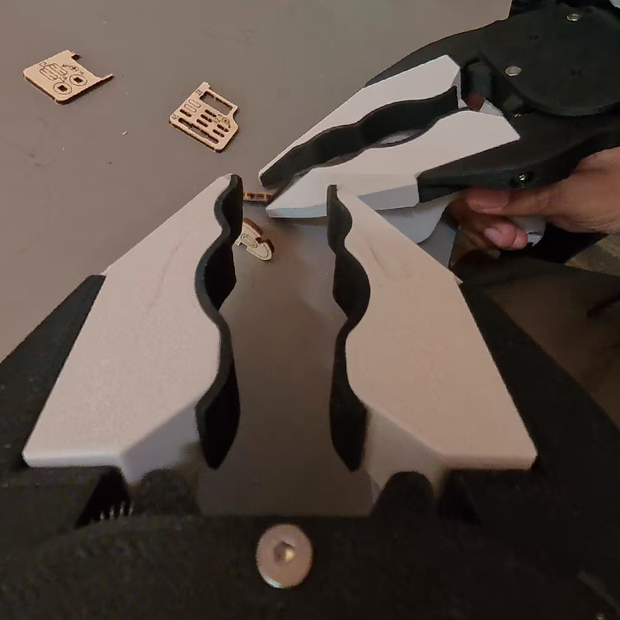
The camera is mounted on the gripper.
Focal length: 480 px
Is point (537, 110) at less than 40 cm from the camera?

Yes

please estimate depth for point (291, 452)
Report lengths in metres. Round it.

0.18 m

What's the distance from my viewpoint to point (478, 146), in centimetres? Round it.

17 cm

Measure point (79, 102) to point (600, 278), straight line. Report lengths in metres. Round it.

0.30 m

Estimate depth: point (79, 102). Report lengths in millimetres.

194 mm

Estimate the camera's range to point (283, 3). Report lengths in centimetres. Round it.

29 cm

